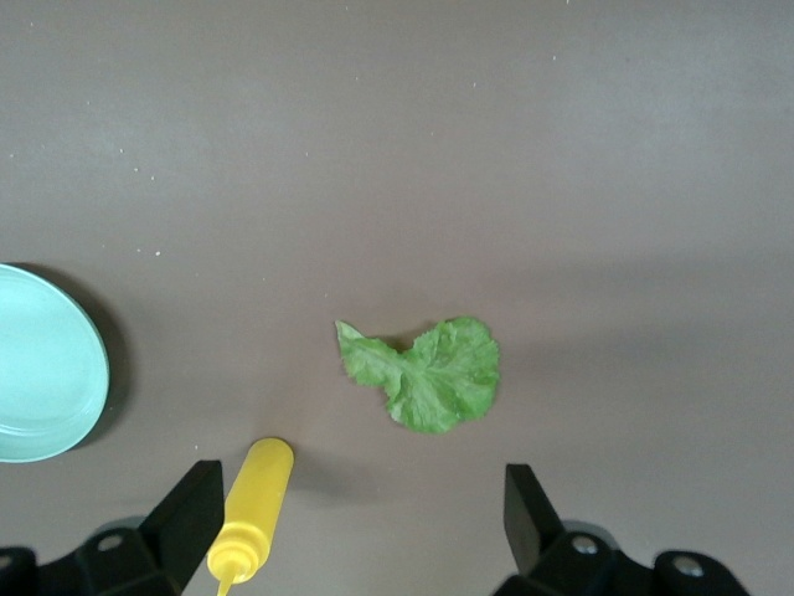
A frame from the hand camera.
From the hand camera, give the yellow squeeze bottle's vertical offset from the gripper centerline.
=> Down: 145 mm.
The mint-green plate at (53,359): how far in front of the fingers, along the direction the hand points?
=> About 303 mm.
Where does the mint-green plate sit laterally compared with the fingertips?
=> Left: 325 mm.
Project the fingertip-to-yellow squeeze bottle vector onto the approach axis: how long is it?
=> About 176 mm.
Where does the yellow squeeze bottle sit, left or right, with respect to the gripper?
=> Left.
